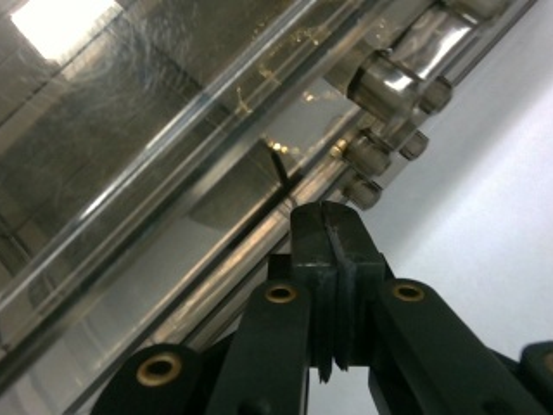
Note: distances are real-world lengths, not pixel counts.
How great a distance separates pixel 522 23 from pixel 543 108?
0.042m

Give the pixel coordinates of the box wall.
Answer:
(97,130)

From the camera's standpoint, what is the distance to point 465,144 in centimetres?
15.1

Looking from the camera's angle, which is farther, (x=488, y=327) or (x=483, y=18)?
(x=488, y=327)

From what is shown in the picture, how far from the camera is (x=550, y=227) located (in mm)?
138

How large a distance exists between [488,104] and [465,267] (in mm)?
70

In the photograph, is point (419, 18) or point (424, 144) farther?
point (424, 144)

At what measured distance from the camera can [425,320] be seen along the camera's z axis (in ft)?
0.206

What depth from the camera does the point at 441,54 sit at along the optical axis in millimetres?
70

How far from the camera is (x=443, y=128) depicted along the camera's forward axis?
0.506ft

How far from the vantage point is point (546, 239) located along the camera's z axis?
13.7 centimetres

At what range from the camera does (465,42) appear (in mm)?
69

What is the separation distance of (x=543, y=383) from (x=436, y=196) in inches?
4.10

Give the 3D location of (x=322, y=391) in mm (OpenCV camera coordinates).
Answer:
(17, 67, 136)

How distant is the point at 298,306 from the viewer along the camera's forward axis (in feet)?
0.223

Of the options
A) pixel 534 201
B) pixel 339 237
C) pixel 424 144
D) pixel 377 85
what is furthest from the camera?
pixel 534 201

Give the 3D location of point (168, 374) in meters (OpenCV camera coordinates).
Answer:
(-0.016, 0.025, 0.056)

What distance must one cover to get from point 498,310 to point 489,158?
2.35 inches
